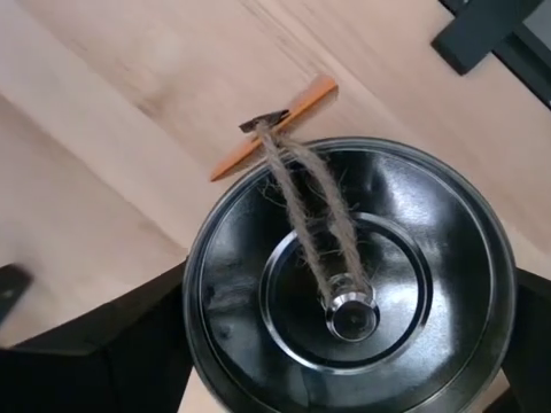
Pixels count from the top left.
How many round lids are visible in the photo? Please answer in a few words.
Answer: One round lid.
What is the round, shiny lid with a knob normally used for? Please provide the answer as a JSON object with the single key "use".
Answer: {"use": "covering a pot or pan"}
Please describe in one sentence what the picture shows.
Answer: The picture shows a shiny, dark metallic lid with a loop of twine around its knob and a small orange-brown stick at the other end of the twine, above a light wooden surface with black gripper parts at the edges.
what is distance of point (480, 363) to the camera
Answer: approximately 8.2 cm
